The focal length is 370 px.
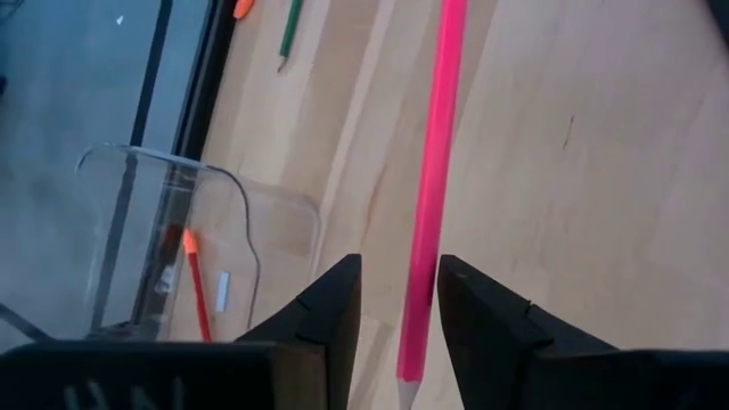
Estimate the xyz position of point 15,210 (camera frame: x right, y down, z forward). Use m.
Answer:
(-1.916, 0.008, 1.986)

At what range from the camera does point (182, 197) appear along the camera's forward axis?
367 millimetres

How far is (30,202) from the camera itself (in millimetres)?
1931

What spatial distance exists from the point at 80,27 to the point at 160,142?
0.888m

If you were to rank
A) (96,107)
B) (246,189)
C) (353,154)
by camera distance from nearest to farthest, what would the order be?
(353,154)
(246,189)
(96,107)

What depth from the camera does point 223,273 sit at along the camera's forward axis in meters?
0.354

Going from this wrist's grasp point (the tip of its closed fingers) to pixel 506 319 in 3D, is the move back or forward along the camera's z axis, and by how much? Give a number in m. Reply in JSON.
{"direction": "back", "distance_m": 0.045}

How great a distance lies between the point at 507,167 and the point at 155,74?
5.689 ft

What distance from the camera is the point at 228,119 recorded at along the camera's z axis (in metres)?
0.360

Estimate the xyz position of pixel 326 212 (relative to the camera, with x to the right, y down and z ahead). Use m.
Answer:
(-0.036, 0.003, 0.319)

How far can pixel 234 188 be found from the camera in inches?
13.95

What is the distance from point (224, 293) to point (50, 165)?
2.150 meters

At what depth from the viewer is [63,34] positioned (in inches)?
73.78

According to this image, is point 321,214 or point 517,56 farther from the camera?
point 321,214

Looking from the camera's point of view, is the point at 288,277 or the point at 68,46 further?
the point at 68,46

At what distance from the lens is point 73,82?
1.826m

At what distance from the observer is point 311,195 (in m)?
0.324

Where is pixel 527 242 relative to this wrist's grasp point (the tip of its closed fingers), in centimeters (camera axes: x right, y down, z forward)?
(10.3, 0.4, 15.1)

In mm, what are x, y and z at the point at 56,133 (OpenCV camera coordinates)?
(-1591, -383, 1864)

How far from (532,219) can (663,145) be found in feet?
0.298

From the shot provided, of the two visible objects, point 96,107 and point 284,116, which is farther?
point 96,107

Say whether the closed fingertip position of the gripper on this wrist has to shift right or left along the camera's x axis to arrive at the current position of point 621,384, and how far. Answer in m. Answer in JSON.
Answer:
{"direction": "right", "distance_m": 0.016}

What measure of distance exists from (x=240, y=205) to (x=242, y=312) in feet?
0.331

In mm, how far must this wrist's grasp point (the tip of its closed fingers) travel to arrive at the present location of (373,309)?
201

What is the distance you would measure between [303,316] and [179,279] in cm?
36.0

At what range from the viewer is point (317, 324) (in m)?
0.064

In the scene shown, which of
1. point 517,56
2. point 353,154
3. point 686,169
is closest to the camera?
point 686,169
